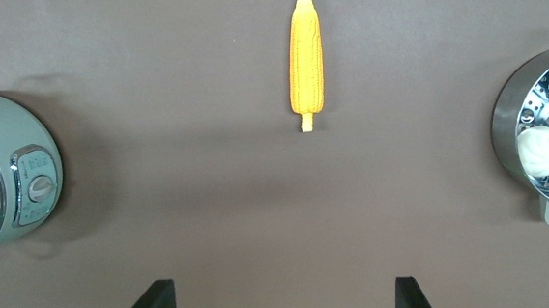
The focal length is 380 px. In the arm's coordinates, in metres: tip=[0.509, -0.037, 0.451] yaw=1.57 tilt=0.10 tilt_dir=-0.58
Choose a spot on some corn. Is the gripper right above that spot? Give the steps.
Corn: at (305, 43)
Spot straight below the gripper: (317, 128)
Error right in the picture ≈ -0.014 m
Error up in the picture ≈ 0.130 m
Picture right, in the arm's axes = (cos(yaw), sin(yaw)) = (cos(1.57), sin(1.57)) = (0.001, 1.000)
Picture up, in the arm's axes = (-sin(yaw), cos(yaw)) = (-1.000, 0.001)
Move = error right · picture right + error up · picture up = -0.014 · (0.001, 1.000) + 0.130 · (-1.000, 0.001) = (-0.130, -0.014) m
Target = tip + move = (0.509, -0.037) + (-0.130, -0.014) = (0.379, -0.051) m
Distance to move = √((-0.130)² + (-0.014)²) = 0.131 m
Lined up (within 0.02 m)? 0.131 ≥ 0.02, so no
